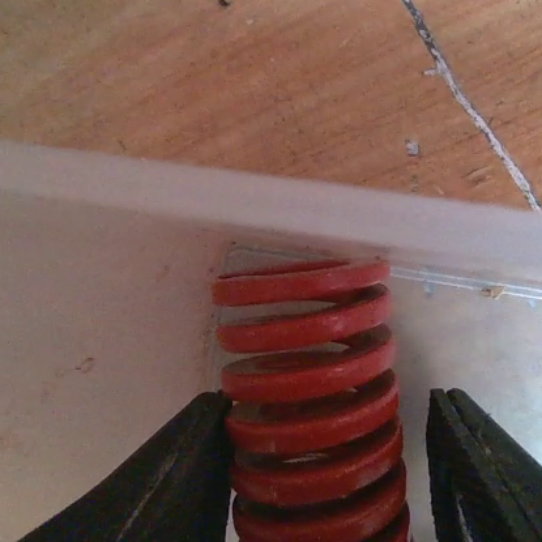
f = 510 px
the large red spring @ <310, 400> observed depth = 0.077 metres
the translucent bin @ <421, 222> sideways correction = 0.018 metres to the right
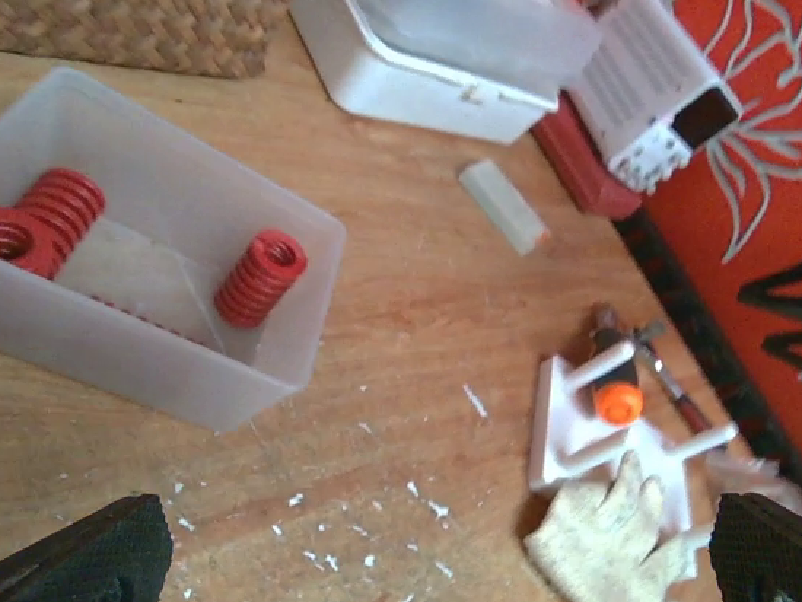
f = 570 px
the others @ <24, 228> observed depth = 0.214 metres
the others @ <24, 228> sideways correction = 0.158 metres to the left
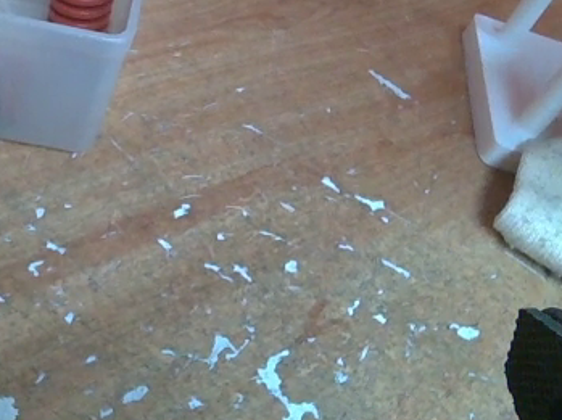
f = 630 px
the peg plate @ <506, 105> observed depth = 0.336 metres
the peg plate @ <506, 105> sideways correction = 0.160 metres to the right
